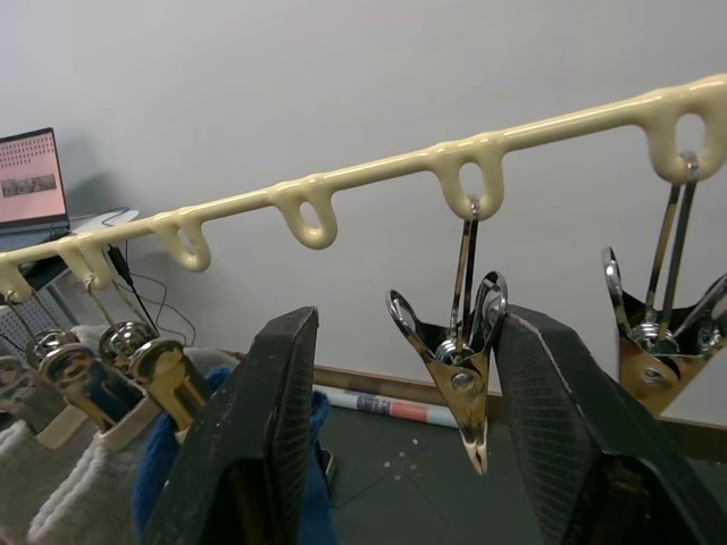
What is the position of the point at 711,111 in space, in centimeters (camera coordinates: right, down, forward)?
(8.0, -3.6, 10.0)

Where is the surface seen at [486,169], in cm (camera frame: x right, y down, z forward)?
(3.2, -2.6, 11.5)

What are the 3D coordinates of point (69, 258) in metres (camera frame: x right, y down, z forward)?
(-0.096, -0.003, 0.143)

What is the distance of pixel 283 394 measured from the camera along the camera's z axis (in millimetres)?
70

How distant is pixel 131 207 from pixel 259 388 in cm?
115.0

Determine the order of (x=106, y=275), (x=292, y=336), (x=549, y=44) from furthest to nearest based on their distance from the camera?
(x=549, y=44) > (x=106, y=275) > (x=292, y=336)

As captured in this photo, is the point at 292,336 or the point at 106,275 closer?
the point at 292,336

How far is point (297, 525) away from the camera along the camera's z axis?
0.075 metres

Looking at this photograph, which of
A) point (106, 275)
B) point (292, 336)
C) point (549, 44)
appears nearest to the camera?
point (292, 336)

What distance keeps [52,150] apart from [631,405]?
3.937 ft

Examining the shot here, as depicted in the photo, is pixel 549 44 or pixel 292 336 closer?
pixel 292 336

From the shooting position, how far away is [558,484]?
69 millimetres

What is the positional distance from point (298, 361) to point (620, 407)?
0.171ft

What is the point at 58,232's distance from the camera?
3.198 ft

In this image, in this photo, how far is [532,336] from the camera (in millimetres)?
83

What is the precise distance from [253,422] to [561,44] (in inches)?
28.05

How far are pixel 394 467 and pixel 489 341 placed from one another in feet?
3.182

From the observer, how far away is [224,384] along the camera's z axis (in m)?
0.074

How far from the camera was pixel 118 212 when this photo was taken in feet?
3.344

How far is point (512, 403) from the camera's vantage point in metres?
0.091

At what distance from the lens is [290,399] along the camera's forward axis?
72mm

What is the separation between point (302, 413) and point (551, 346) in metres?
0.046
